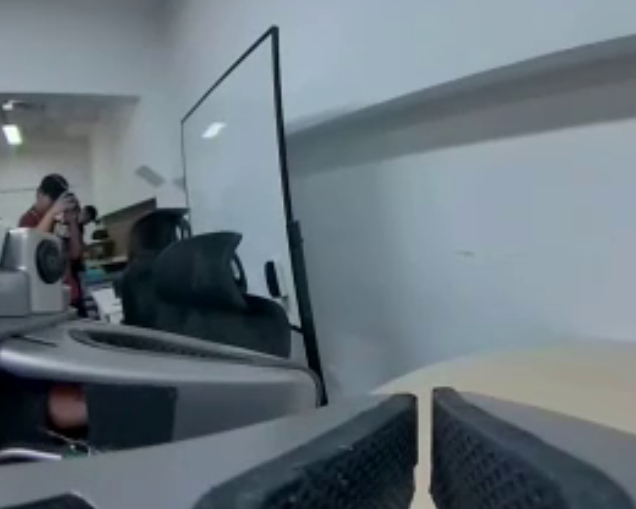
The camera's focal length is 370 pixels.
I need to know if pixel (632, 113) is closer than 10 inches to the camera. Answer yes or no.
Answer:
no
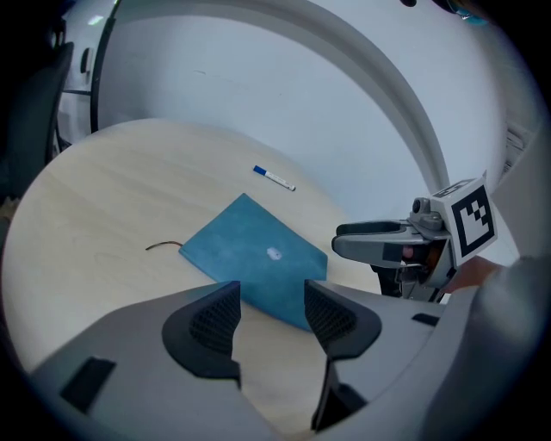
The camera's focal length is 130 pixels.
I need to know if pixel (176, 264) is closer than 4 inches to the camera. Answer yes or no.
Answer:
no
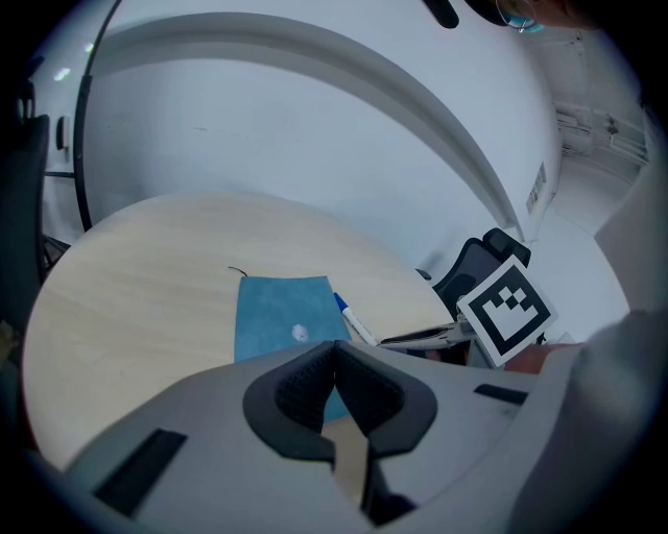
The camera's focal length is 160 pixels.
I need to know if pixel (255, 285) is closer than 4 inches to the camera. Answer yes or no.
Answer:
no
